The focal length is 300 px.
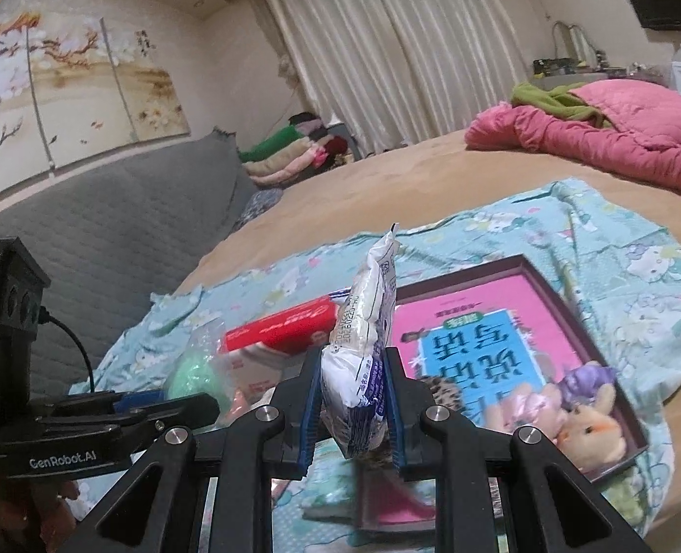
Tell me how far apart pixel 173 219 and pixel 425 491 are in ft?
4.215

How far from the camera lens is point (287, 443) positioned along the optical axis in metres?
0.070

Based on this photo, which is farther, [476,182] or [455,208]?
[476,182]

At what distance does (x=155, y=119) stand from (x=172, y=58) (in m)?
0.751

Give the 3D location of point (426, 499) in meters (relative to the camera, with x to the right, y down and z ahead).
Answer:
(0.058, 0.156, 0.163)

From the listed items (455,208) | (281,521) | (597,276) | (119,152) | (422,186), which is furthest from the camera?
(119,152)

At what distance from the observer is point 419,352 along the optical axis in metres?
0.329

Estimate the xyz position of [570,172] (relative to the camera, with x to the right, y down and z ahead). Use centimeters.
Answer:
(58.4, -27.0, 57.5)

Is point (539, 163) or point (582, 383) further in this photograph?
point (539, 163)

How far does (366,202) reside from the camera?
3.073ft

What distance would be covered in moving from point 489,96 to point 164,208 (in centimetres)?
293.2

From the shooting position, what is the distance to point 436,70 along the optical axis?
7.456 feet

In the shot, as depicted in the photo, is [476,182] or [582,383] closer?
[582,383]

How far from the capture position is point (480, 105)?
7.877 feet

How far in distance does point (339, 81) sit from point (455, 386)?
289.9cm

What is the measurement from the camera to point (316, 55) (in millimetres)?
2278

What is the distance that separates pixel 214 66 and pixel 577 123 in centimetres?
298.2

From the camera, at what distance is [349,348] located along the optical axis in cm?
10.8

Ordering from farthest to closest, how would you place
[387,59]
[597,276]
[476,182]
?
[387,59], [476,182], [597,276]

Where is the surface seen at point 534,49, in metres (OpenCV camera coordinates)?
(1.969, -2.378, 1.968)

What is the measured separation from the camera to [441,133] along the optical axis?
2.573 m

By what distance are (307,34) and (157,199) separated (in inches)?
89.89

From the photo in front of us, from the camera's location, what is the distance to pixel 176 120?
1606 mm
